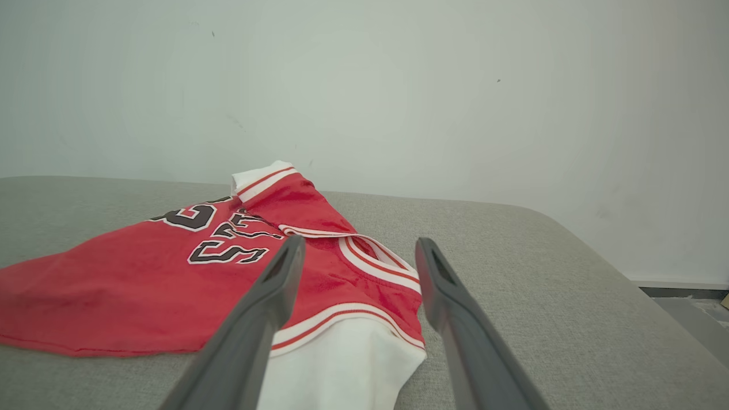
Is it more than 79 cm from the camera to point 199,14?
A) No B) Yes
A
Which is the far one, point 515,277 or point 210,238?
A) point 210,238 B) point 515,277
B
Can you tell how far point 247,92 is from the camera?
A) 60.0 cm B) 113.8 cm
A
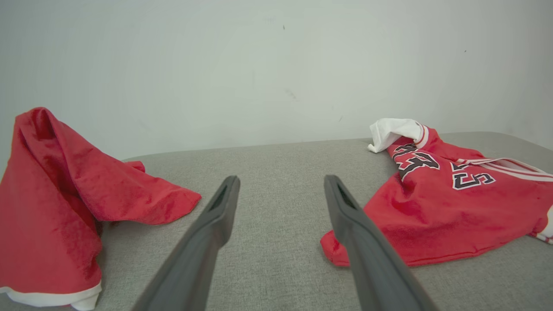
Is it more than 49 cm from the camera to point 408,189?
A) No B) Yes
A
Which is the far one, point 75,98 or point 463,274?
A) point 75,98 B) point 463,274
A
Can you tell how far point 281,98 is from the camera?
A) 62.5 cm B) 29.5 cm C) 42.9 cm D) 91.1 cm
A
